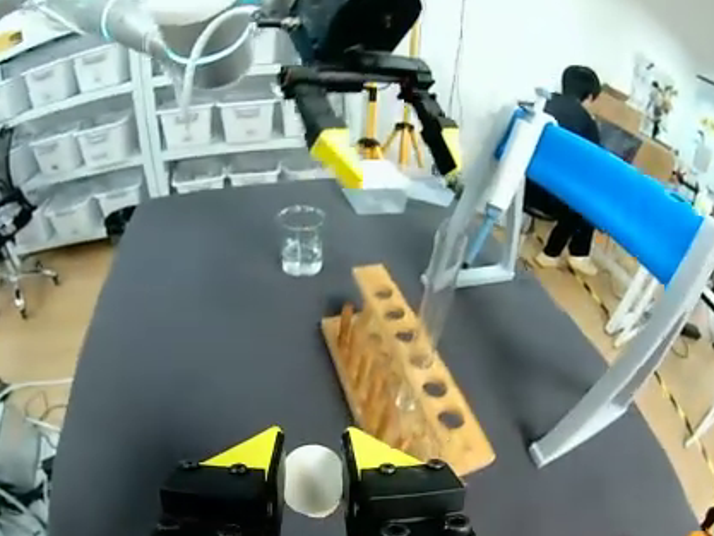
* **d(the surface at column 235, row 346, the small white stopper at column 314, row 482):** 334 millimetres
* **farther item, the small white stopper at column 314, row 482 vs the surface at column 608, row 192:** The surface at column 608, row 192
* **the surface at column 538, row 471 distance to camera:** 291 millimetres
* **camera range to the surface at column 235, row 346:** 395 millimetres
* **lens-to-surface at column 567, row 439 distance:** 272 millimetres
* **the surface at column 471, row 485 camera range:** 281 millimetres
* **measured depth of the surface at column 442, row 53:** 2237 millimetres
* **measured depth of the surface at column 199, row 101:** 1812 millimetres
